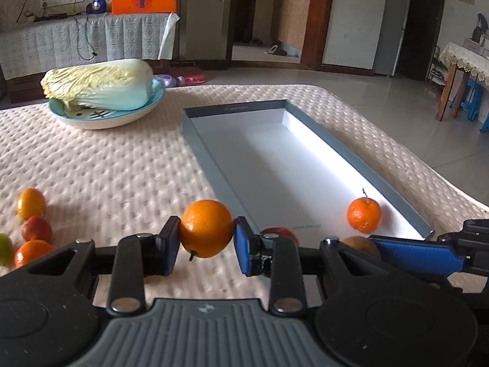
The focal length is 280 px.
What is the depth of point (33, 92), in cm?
153.0
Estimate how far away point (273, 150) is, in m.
0.370
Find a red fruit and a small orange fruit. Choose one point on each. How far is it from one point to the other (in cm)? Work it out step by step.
Red fruit: pixel (35, 227), depth ≈ 20.5 cm
Small orange fruit: pixel (207, 224), depth ≈ 13.7 cm
Difference across the image ≈ 15.5 cm
Depth difference = 20.5 - 13.7 = 6.8 cm
Total distance = √(difference across the image² + depth difference²) = √(15.5² + 6.8²) = 16.9 cm
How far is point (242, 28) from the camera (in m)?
3.203
